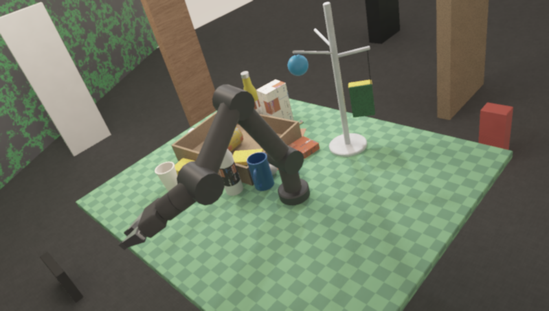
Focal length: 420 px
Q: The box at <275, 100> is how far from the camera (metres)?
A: 1.63 m
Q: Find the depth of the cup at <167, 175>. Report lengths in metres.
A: 1.45 m
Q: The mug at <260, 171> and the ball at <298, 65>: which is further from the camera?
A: The mug
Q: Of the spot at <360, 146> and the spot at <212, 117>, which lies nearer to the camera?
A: The spot at <360, 146>
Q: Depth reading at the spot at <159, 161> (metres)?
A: 1.69 m
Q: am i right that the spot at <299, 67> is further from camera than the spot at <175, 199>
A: Yes
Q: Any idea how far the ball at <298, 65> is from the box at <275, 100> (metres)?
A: 0.49 m
